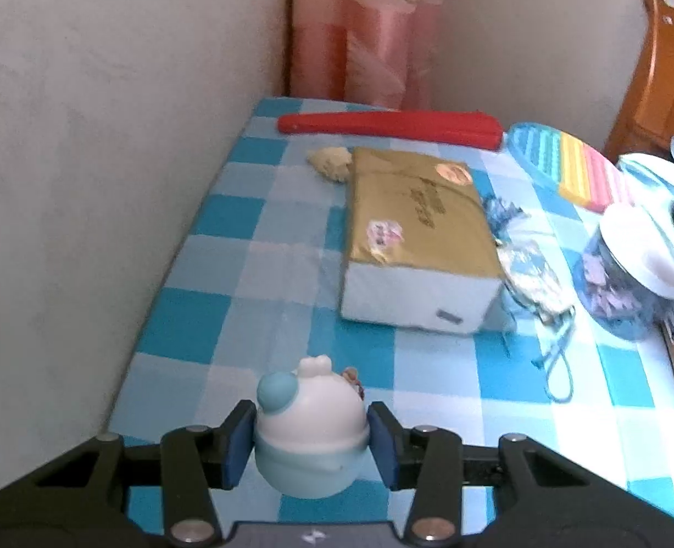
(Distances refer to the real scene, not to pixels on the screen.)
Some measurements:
The distance of the spot at pixel (293, 499) from the spot at pixel (328, 323) is about 12 cm.
The camera is separated from the spot at pixel (489, 123) by 47 cm.
The estimated depth of the spot at pixel (228, 236) from the camera is 31 cm.
In this image, the depth of the spot at pixel (460, 469) is roughly 8 cm.
The Euclidean distance from the spot at pixel (397, 327) to the spot at pixel (460, 469) measures 19 cm.
